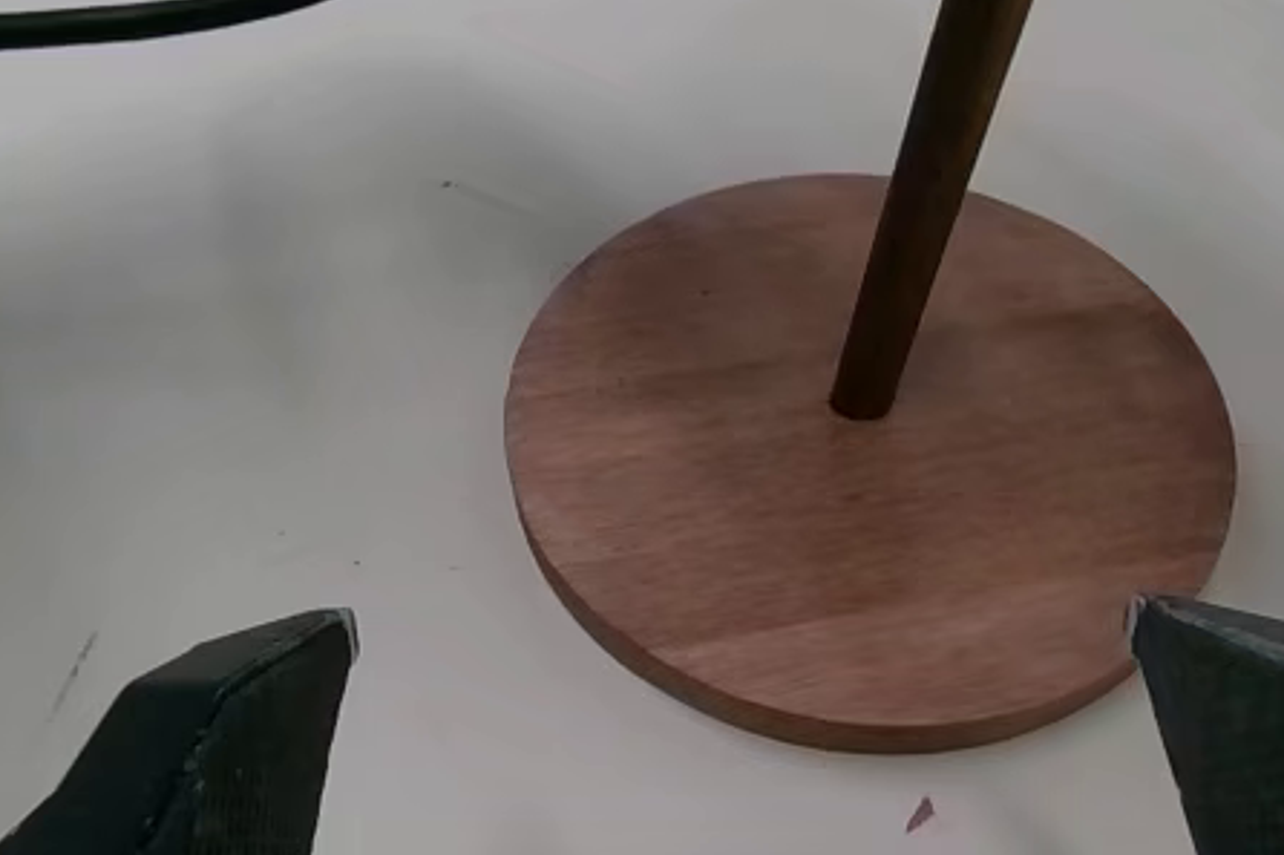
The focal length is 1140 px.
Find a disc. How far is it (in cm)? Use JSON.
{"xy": [870, 464], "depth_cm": 21.7}
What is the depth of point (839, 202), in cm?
26.1
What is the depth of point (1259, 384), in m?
0.238
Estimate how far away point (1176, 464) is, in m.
0.216
